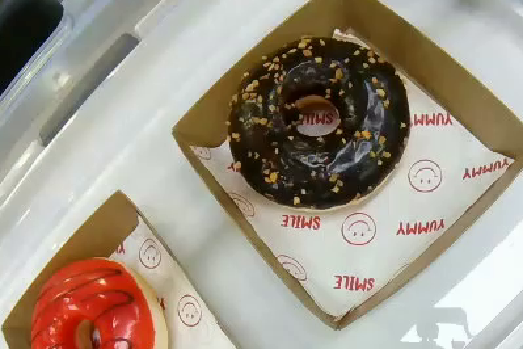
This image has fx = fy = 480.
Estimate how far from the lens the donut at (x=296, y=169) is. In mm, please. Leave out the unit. 226
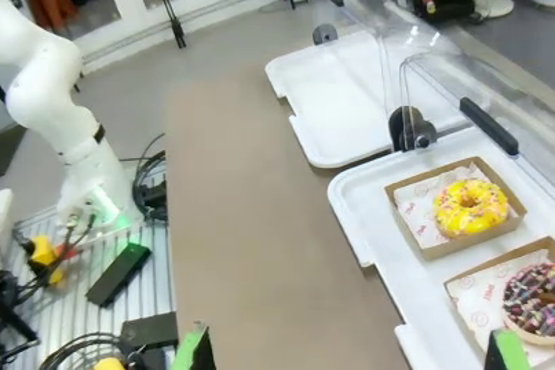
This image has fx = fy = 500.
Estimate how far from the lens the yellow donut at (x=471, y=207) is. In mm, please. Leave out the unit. 599
